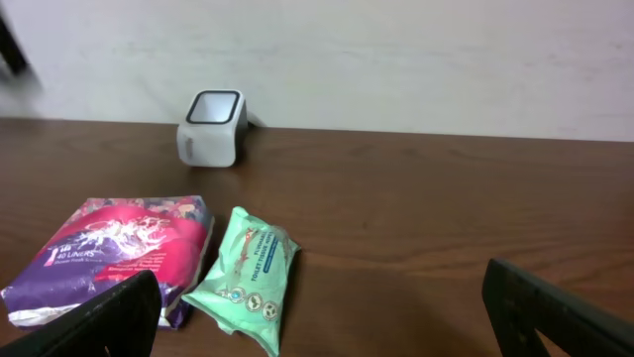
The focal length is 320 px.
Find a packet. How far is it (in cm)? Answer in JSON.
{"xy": [239, 294], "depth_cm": 24.3}
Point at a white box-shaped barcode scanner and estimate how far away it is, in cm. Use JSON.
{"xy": [210, 135], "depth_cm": 45.9}
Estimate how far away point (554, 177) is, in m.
0.447
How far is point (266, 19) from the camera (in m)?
0.514
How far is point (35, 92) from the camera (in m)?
0.636
